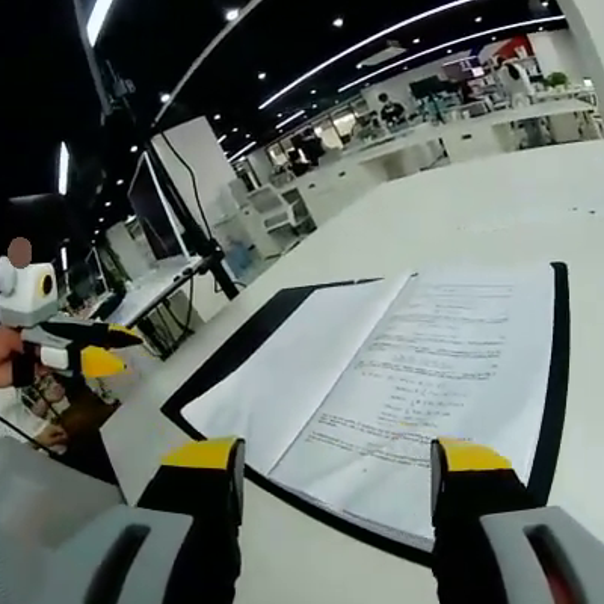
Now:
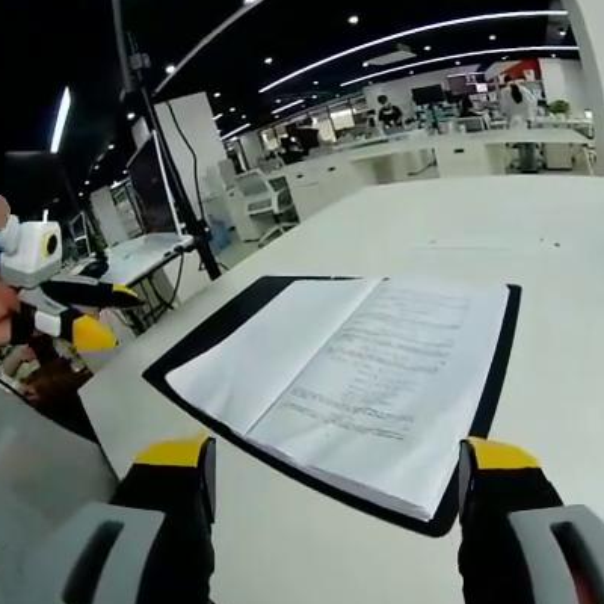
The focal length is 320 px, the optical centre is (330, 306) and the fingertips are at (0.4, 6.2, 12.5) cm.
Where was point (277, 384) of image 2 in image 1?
[302, 411]
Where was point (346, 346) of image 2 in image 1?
[378, 358]
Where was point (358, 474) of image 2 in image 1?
[404, 519]
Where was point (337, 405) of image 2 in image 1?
[373, 431]
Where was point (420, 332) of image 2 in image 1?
[462, 331]
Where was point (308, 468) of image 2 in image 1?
[345, 514]
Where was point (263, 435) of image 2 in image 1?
[289, 475]
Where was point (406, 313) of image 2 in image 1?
[444, 310]
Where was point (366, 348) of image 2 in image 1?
[401, 357]
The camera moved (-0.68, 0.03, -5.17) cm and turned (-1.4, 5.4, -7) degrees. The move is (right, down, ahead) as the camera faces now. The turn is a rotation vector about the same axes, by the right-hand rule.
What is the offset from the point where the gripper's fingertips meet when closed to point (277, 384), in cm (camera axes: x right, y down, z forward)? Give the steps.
In image 1: (302, 411)
Lens distortion: small
With the camera's turn undone = (302, 411) rotated by (1.4, -5.4, 7) degrees = (259, 398)
Disparity in x = 259 - 277 = -18 px
Pixels from centre = 259 - 330 = -71 px
Depth = (focal length · move right - pixels from centre · move ahead) / disparity = (320 · (-0.68) - (-71) · (-5.17)) / (-18) = (-217.6 - 367.07) / (-18) = -584.67 / (-18) = 32.5 cm
Right of the camera ≈ -5.6 cm
Down from the camera ≈ 8.2 cm
From the fingertips = (right, down, depth) - fingertips = (-5.6, 8.2, 32.5) - (0.4, 6.2, 12.5) = (-6.0, 2.0, 20.0) cm
If I closed now, would that point be between the fingertips? no
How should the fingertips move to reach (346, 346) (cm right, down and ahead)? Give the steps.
In image 1: (378, 358)
Lens distortion: small
With the camera's turn undone = (378, 358) rotated by (1.4, -5.4, 7) degrees = (341, 353)
Disparity in y = 353 - 346 = 7 px, too small to triangulate
Estimated depth ≈ 35.4 cm
Right of the camera = (x - centre x) · depth / focal length = (346 - 330) · 35.4 / 320 = 1.8 cm
Down from the camera = (y - centre y) · depth / focal length = (346 - 306) · 35.4 / 320 = 4.4 cm
From the fingertips = (right, down, depth) - fingertips = (1.8, 4.4, 35.4) - (0.4, 6.2, 12.5) = (1.4, -1.8, 22.9) cm
If I closed now, would that point be between the fingertips? no
